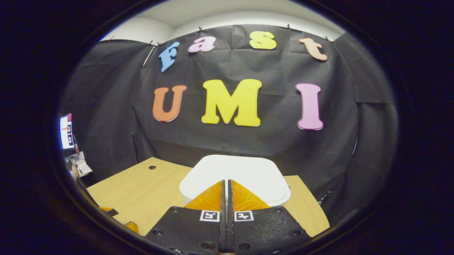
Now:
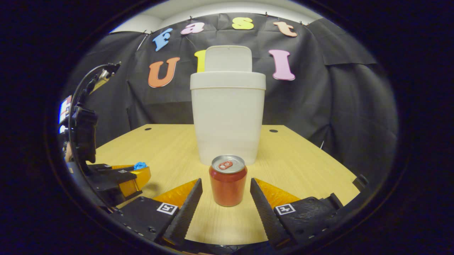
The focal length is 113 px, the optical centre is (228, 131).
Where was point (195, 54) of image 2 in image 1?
[204, 84]
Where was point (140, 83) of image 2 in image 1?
[145, 111]
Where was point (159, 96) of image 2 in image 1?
[164, 133]
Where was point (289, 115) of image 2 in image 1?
[306, 166]
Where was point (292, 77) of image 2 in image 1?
[320, 125]
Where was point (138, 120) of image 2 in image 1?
[144, 152]
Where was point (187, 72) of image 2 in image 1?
[194, 108]
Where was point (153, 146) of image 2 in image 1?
[155, 202]
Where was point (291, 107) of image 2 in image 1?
[310, 159]
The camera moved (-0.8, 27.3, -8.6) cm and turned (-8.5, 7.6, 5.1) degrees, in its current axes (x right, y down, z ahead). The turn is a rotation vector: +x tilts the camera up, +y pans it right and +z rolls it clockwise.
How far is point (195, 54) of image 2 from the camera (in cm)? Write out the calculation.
Match in image 1: (204, 84)
Lens distortion: too large to triangulate
Depth by eye ≈ 65.6 cm
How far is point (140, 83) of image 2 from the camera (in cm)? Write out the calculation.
Match in image 1: (145, 111)
Lens distortion: too large to triangulate
Depth by eye ≈ 70.3 cm
